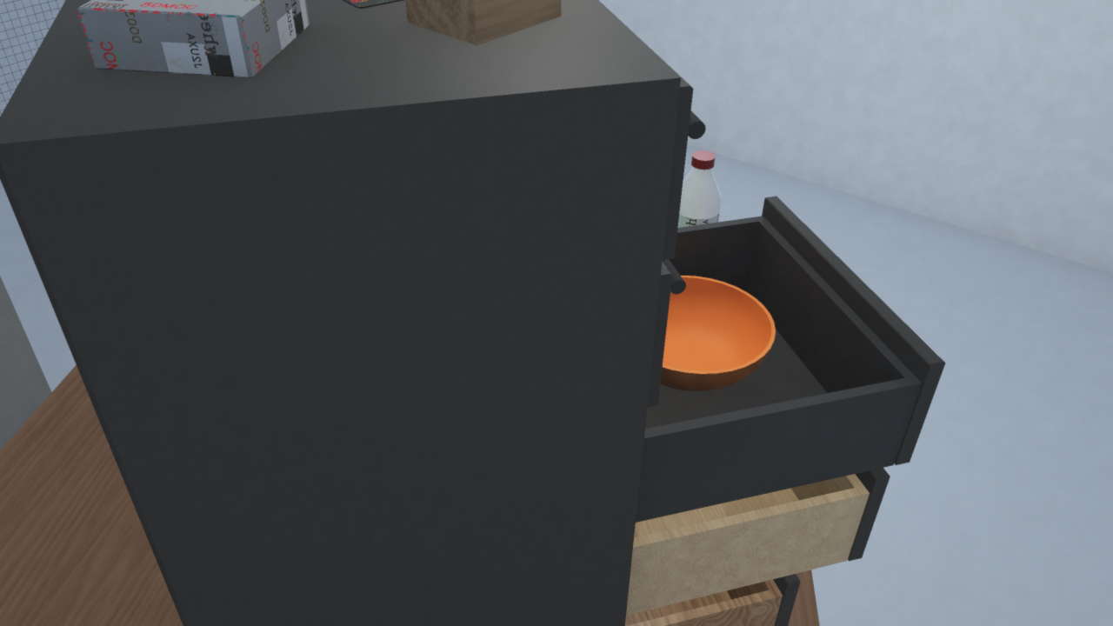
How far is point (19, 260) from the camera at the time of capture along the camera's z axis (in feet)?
9.327

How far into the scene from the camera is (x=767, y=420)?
0.574m

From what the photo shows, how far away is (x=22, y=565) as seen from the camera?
82.8 cm

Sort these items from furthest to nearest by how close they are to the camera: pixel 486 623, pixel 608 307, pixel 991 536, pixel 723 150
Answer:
1. pixel 723 150
2. pixel 991 536
3. pixel 486 623
4. pixel 608 307

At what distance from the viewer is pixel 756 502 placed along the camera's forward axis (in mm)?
751

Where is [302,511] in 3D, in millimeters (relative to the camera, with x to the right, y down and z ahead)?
(-144, 112, 487)

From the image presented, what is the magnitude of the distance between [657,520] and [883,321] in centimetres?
25.1

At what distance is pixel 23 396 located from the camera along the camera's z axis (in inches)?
82.73

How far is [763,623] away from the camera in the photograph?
0.726 metres

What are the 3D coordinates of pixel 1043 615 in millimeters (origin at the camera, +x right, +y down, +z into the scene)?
(1021, 633, 1808)

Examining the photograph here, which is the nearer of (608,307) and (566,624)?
(608,307)

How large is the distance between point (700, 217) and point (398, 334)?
30.47 inches

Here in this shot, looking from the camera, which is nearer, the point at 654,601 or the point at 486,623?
the point at 486,623

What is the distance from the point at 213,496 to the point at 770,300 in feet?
1.644

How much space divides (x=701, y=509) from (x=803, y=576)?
16.5cm

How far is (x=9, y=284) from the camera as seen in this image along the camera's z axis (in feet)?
8.954

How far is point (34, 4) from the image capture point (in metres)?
3.589

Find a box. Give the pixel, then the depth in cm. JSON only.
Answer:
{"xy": [190, 34], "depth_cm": 38.0}
